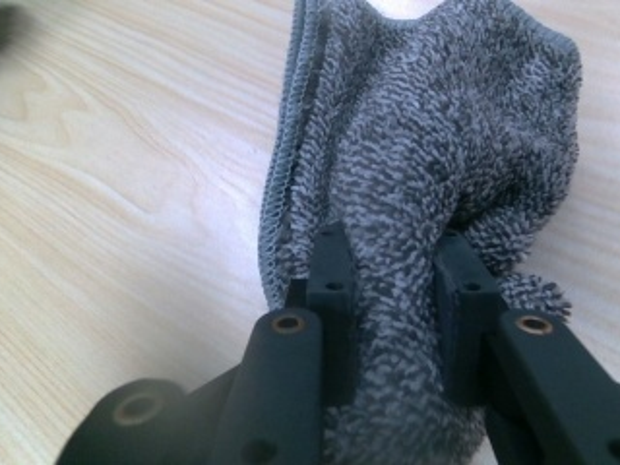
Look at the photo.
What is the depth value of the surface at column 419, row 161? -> 8.9 cm.
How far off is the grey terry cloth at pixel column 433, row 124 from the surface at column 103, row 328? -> 14.7 cm.
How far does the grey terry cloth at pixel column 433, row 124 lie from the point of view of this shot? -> 9.1 cm.
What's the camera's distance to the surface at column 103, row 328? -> 17.1 cm.
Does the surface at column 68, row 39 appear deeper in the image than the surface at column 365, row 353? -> Yes.
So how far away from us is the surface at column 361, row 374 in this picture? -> 7.7 cm.
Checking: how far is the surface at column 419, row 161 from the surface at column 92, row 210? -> 16.6 cm.
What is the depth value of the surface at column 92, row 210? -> 20.1 cm.
